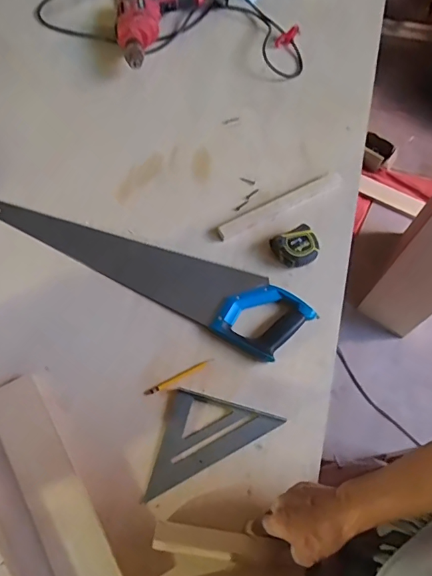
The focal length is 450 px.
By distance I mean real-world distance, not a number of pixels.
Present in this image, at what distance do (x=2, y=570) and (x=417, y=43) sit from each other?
2589 mm

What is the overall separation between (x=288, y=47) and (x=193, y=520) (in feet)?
3.20

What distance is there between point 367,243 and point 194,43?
3.534 feet

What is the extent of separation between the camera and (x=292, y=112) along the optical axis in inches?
37.84

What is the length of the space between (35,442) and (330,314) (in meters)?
0.53

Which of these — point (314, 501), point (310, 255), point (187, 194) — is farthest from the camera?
point (187, 194)

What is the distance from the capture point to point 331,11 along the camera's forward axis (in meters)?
1.12

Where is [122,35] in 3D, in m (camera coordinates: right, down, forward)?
(-0.193, -0.517, 0.958)

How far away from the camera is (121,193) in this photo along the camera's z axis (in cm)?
89.3

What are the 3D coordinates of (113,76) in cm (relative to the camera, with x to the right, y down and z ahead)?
(-21.1, -43.2, 95.0)

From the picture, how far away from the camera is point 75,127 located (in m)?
0.91

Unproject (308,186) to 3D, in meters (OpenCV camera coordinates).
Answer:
(0.178, -0.195, 0.891)

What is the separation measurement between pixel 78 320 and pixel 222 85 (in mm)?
563

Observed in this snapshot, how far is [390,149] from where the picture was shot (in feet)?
6.09

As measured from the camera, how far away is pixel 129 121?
3.000ft

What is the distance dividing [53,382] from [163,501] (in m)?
0.26

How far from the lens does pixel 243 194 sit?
886 mm

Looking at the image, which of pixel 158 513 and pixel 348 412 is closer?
pixel 158 513

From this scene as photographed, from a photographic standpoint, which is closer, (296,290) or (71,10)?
(296,290)

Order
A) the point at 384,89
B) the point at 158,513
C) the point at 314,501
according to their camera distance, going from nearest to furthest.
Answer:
the point at 314,501
the point at 158,513
the point at 384,89

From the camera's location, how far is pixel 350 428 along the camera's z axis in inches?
56.38

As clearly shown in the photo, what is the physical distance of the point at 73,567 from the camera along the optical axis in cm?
58.6
